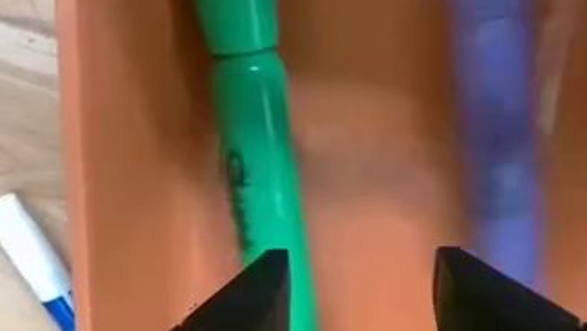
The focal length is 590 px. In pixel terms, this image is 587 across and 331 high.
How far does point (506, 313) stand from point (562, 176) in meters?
0.085

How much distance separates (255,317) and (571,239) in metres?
0.112

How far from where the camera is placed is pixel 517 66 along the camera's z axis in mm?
137

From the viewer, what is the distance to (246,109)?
130mm

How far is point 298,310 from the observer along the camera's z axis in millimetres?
144

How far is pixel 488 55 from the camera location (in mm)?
137

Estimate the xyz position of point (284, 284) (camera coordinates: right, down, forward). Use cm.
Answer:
(-0.1, 1.9, 9.1)

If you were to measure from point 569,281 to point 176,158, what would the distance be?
0.111m

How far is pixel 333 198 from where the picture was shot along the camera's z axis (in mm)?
153

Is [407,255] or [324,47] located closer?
[324,47]

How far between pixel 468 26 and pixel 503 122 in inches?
0.99

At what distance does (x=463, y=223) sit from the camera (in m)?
0.156

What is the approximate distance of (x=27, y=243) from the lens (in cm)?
16.3

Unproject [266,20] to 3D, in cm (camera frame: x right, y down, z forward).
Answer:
(-0.6, -3.1, 12.6)

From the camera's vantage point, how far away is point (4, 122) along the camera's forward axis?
15.1 centimetres

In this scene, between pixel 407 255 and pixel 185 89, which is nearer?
pixel 185 89

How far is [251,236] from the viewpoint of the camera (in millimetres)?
137

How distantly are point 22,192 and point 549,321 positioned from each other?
0.136 meters

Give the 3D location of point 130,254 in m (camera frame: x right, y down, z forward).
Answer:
(-0.035, 0.019, 0.128)

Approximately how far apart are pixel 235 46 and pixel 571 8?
7.8cm
